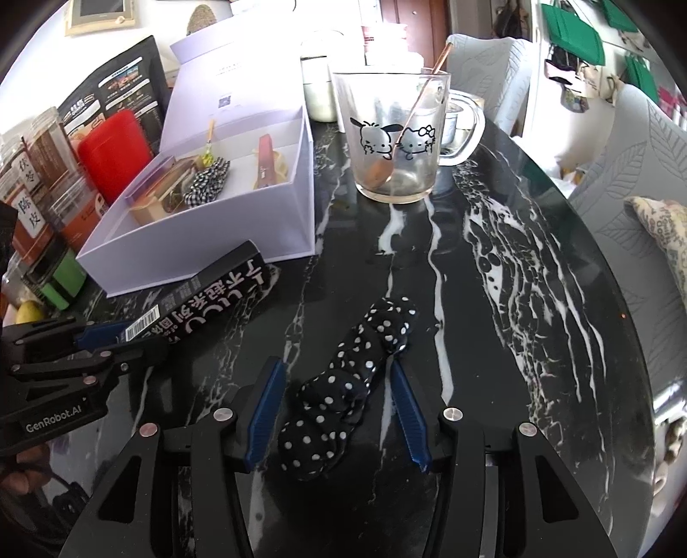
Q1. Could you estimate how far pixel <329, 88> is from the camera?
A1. approximately 303 mm

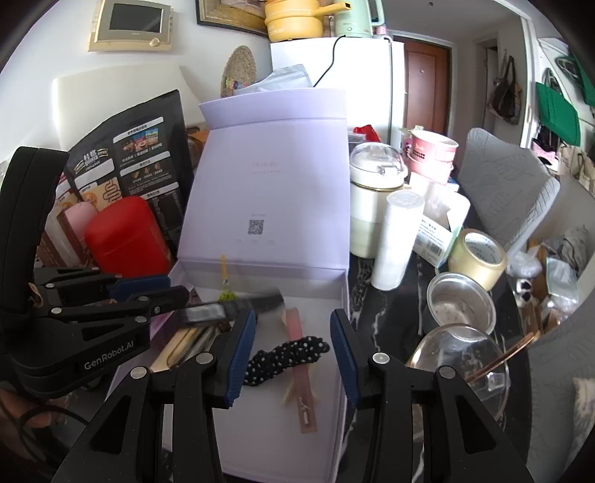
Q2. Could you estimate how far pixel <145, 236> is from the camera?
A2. approximately 229 mm

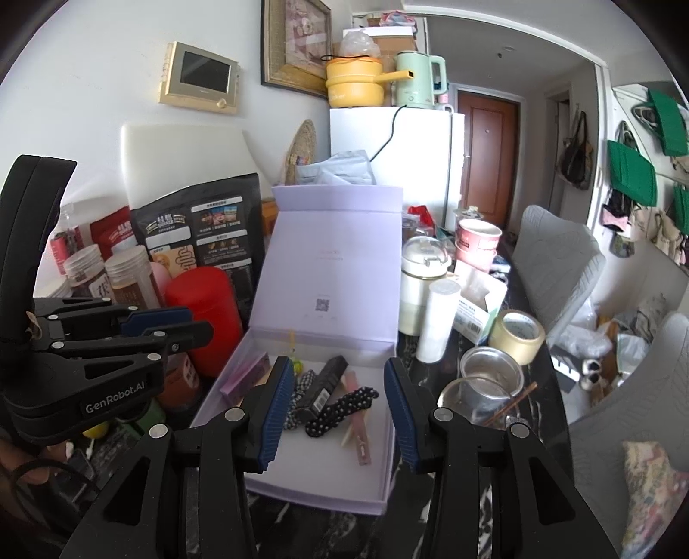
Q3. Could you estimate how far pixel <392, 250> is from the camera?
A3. approximately 406 mm

